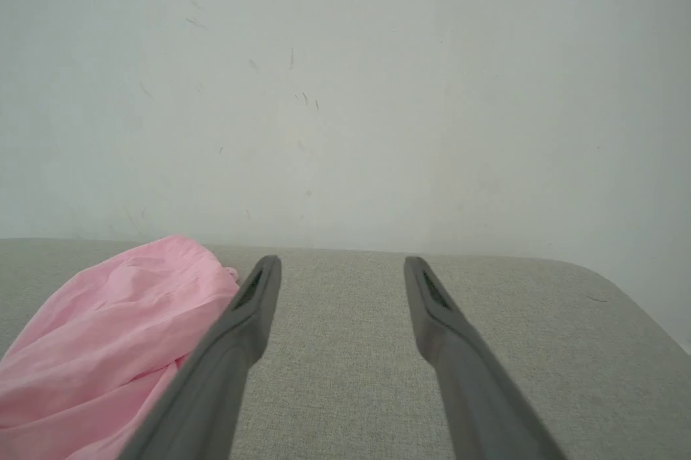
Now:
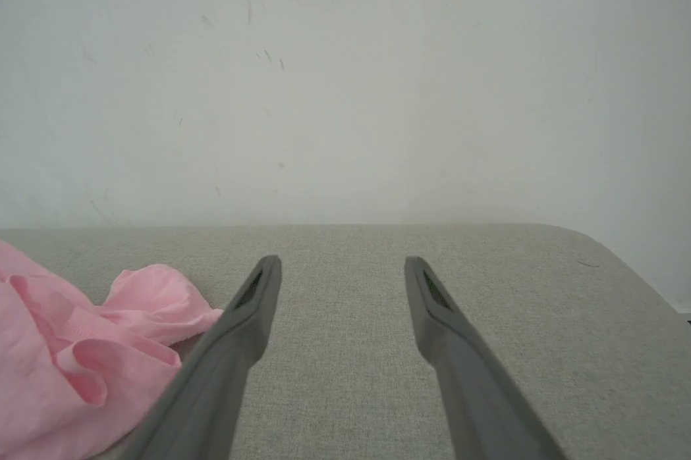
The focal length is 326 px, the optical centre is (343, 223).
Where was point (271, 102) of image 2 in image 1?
[304, 137]
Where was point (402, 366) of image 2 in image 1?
[423, 381]
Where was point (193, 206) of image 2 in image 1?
[222, 226]
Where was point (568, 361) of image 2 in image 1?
[576, 385]
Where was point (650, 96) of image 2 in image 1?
[656, 145]
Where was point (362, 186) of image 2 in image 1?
[382, 216]
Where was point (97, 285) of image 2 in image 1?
hidden
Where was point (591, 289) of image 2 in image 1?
[598, 322]
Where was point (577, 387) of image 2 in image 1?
[583, 409]
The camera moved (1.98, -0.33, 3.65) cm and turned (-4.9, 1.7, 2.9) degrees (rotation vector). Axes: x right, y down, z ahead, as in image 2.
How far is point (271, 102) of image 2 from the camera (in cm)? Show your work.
In image 1: (304, 137)
Lens distortion: small
Without the rotation = (304, 137) rotated by (4.9, -1.7, -2.9) degrees = (288, 108)
Disparity in x = 288 - 271 = 17 px
Pixels from centre = 288 - 343 = -55 px
Depth = (focal length × move right - pixels from centre × move ahead) / disparity = (326 × 1.98 - (-55) × 3.65) / 17 = (645.48 - (-200.75)) / 17 = 846.23 / 17 = 49.8 cm
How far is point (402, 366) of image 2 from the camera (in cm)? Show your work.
In image 1: (423, 381)
Lens distortion: small
Without the rotation = (423, 381) rotated by (4.9, -1.7, -2.9) degrees = (417, 343)
Disparity in y = 343 - 366 = -23 px
Pixels from centre = 343 - 223 = 120 px
Depth = (focal length × move down - pixels from centre × move ahead) / disparity = (326 × (-0.33) - 120 × 3.65) / (-23) = (-107.58 - 438) / (-23) = -545.58 / (-23) = 23.7 cm
